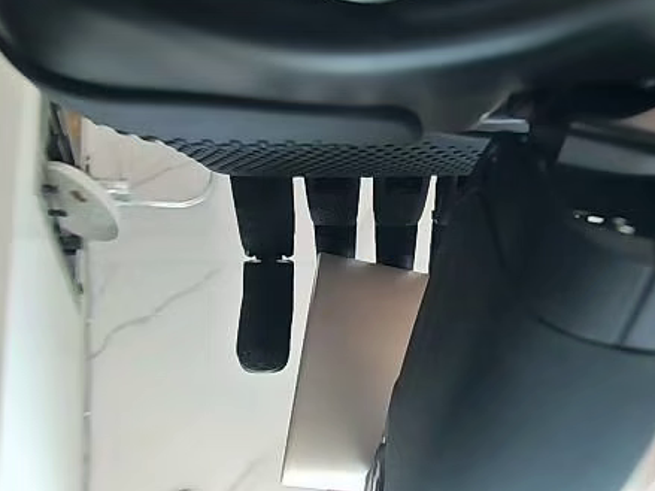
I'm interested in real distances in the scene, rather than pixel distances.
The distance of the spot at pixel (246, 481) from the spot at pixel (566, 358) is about 104 cm.
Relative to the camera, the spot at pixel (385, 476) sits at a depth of 9 cm.
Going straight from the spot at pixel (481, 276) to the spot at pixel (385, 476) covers 5 cm.
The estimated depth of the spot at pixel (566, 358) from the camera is 6 cm.
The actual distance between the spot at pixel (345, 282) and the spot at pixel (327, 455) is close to 5 cm.
